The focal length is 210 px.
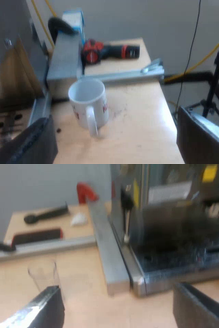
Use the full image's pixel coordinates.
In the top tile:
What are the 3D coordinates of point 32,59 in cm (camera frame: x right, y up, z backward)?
(-17.1, 5.0, -47.7)

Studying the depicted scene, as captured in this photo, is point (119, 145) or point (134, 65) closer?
point (119, 145)

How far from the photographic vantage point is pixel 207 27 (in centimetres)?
128.9

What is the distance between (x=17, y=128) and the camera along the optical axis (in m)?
0.455

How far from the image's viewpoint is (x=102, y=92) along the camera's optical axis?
1.486 feet

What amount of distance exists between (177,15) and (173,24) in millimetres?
56

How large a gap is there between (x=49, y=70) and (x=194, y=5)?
978 mm

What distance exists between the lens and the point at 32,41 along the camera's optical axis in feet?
1.614

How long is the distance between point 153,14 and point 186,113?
1.200m

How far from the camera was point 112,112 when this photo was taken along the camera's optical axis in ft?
1.730

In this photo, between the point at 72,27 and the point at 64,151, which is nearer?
the point at 64,151

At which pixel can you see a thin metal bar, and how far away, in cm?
(126, 75), 59.4 cm

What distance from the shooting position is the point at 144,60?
2.276 ft

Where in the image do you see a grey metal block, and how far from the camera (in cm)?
[64,61], 59.5 cm

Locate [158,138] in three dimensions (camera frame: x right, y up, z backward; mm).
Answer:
(107, -123, -455)

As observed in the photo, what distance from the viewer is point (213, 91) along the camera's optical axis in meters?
0.834

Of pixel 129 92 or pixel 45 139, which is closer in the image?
pixel 45 139

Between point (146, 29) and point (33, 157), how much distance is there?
125.9 centimetres

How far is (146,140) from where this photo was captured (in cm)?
45.4
